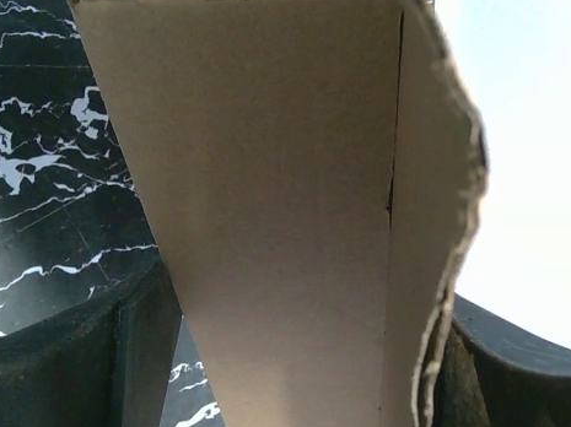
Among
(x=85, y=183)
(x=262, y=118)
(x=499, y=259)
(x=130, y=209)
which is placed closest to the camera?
(x=262, y=118)

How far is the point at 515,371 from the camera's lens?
0.278 feet

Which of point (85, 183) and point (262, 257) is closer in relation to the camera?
point (262, 257)

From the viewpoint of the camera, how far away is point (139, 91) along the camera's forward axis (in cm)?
9.8

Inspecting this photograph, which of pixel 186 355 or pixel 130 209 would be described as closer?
pixel 130 209

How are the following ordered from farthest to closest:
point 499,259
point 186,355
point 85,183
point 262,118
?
point 499,259
point 186,355
point 85,183
point 262,118

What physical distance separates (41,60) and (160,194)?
7.79 inches

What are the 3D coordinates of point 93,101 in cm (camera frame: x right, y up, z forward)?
(-11.3, 6.6, 28.9)

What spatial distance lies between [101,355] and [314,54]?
0.08 meters

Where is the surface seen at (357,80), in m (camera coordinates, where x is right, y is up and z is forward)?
(0.013, 0.024, 0.086)

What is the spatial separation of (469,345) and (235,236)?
5.9 cm

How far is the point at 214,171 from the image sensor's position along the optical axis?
0.11 meters

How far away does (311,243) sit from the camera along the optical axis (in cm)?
11.2

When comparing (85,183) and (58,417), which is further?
(85,183)

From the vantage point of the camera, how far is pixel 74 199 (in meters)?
0.29

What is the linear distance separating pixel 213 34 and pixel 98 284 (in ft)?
0.21

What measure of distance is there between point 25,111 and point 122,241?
97mm

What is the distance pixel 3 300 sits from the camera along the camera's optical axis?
27.4cm

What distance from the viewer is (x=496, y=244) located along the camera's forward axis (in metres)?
0.54

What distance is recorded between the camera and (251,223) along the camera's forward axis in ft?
0.37

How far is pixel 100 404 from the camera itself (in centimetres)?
11.4

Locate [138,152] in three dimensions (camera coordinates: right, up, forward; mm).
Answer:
(-33, 13, 108)

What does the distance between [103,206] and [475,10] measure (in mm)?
444
